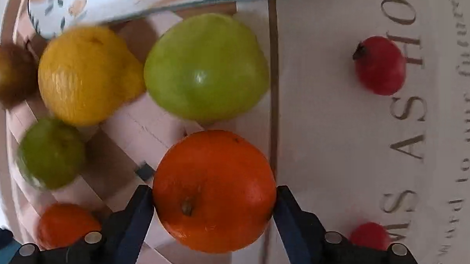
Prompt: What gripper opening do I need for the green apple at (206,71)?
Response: 5.3cm

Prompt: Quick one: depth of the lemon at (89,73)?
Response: 10.9cm

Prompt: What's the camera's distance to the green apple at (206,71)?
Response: 9.3cm

